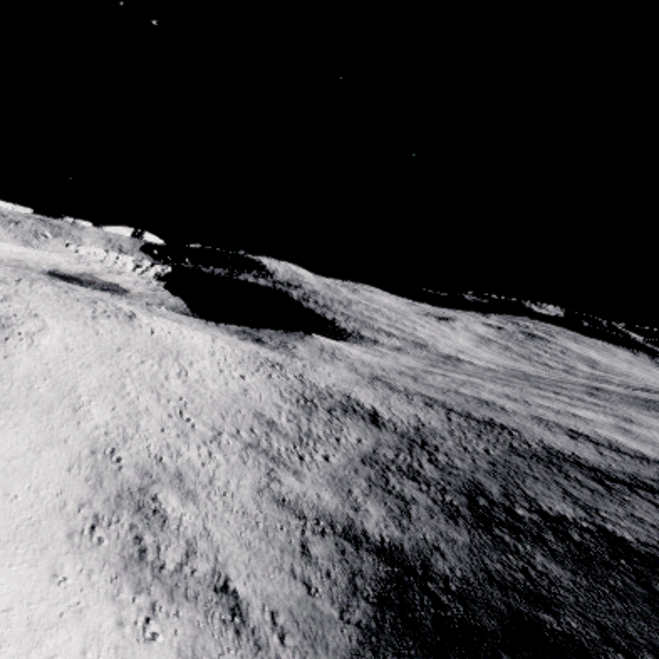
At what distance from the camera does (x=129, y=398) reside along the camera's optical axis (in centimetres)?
5437

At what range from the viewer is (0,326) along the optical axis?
172ft

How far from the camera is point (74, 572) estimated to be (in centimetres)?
3361

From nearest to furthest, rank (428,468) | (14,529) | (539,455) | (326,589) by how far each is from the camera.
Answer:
(14,529) < (326,589) < (428,468) < (539,455)

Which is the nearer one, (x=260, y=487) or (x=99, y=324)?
(x=260, y=487)

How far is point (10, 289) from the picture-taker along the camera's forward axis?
6175 centimetres

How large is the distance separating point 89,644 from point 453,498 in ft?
121

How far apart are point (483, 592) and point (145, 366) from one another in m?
41.1

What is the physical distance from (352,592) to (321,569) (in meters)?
2.97

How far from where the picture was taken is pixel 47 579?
105 ft

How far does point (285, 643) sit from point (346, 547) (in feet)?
36.3

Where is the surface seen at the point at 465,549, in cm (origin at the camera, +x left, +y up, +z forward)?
(-1211, -1916, 4805)

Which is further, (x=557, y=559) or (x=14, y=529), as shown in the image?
(x=557, y=559)

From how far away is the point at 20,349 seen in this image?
51.0 m

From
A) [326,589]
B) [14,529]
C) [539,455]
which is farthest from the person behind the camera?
[539,455]

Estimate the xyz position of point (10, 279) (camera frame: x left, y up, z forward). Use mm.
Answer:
(37616, 6156, 66157)

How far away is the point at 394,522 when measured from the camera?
165 ft

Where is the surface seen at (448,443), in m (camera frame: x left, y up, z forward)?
(-16.03, -14.98, 71.56)

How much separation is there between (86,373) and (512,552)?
42869 millimetres

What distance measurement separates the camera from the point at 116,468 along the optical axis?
44196 millimetres

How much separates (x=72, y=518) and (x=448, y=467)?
134ft

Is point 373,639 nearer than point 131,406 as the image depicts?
Yes

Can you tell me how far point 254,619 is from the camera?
118 feet
